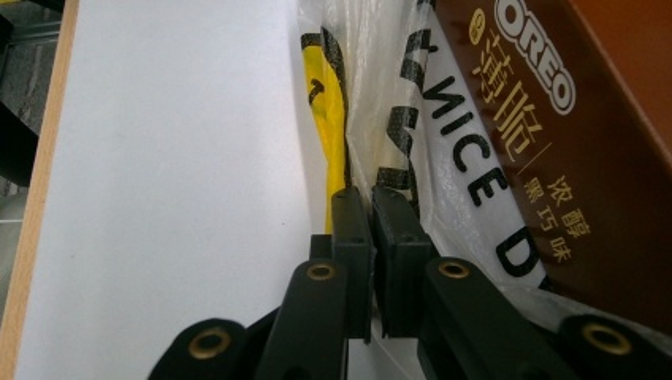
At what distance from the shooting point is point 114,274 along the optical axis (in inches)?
4.47

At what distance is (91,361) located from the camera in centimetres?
10.5

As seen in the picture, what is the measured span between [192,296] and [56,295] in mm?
46

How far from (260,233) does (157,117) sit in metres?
0.064

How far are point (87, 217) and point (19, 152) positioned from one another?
0.277m

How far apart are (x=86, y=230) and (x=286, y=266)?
72 millimetres

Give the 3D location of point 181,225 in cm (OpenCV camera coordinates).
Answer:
(-5.3, 1.2, 11.8)

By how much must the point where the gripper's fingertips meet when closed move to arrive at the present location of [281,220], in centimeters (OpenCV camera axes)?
(-2.7, 0.4, 0.5)

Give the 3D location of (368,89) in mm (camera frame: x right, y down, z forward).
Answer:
(10, -31, 107)

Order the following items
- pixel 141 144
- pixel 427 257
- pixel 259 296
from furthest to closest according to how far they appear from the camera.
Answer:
pixel 141 144, pixel 259 296, pixel 427 257

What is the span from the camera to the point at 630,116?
0.064m

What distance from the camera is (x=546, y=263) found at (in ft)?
0.344

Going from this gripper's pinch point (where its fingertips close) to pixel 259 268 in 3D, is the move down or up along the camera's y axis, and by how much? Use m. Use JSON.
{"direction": "down", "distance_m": 0.019}

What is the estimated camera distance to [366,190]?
9.7cm

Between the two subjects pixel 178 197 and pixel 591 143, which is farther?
pixel 178 197

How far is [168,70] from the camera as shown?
141 mm

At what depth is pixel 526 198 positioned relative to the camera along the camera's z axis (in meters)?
0.107

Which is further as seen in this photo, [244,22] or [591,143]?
[244,22]

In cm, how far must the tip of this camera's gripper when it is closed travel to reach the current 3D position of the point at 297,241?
2.4

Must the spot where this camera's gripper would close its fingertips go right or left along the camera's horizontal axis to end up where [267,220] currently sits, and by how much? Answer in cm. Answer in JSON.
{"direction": "left", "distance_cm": 3.2}

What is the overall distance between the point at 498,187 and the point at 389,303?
0.066 meters

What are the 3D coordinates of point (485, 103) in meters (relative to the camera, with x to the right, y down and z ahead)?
(0.051, -0.030, 0.118)

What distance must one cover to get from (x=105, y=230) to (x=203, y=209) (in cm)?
3.5

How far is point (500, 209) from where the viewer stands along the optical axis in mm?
114

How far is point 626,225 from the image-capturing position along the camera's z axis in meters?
0.071

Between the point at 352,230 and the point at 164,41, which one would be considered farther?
the point at 164,41

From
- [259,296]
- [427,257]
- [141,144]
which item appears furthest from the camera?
[141,144]
